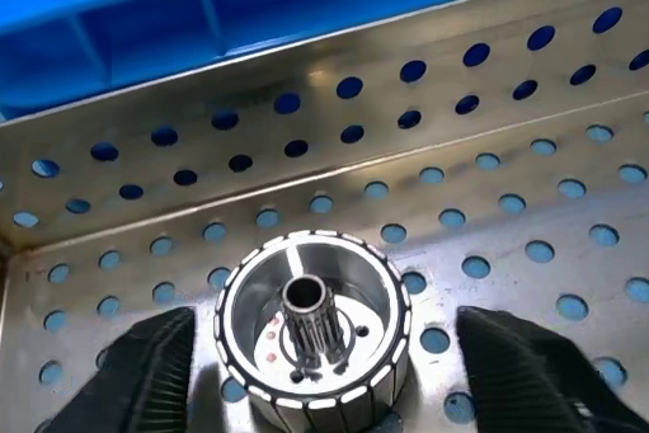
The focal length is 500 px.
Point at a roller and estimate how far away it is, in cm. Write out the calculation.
Position in the image: (311, 333)
Opposite edges: (216, 335), (408, 335)
Apparent size = 408 - 216 = 192 px
Actual size: about 3.3 cm
Depth = focal length * actual size / apparent size = 500 * 3.3 / 192 = 8.6 cm
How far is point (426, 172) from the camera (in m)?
0.130
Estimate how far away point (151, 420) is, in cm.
7.5
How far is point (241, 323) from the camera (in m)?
0.094
